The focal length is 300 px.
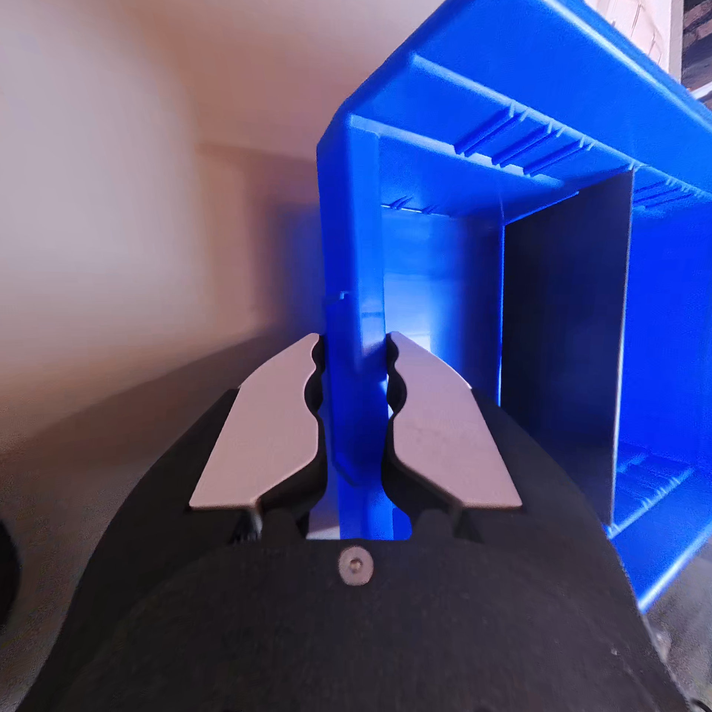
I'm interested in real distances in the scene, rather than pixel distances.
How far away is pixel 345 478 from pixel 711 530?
0.240 m

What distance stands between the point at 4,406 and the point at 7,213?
0.221ft

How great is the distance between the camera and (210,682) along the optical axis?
0.126ft

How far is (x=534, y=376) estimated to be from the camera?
202 millimetres

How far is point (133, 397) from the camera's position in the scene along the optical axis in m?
0.124

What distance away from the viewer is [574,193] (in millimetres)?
174

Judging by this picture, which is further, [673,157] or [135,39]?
[673,157]

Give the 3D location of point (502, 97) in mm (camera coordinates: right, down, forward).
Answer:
(49, -87, 101)

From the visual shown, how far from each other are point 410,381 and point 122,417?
4.65 inches

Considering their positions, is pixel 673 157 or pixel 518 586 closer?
pixel 518 586

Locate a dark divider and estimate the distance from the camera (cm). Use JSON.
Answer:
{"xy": [562, 346], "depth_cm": 18.3}

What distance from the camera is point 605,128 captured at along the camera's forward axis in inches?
4.84

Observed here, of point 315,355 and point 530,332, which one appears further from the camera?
point 530,332

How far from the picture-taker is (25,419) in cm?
10.9

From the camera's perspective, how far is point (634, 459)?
9.83 inches

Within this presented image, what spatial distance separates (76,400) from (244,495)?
100 millimetres

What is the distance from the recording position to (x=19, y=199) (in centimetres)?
10.4

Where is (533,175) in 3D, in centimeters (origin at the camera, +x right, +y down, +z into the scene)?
(8.9, -9.1, 15.0)

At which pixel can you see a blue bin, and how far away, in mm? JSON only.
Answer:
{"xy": [348, 239], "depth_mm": 108}
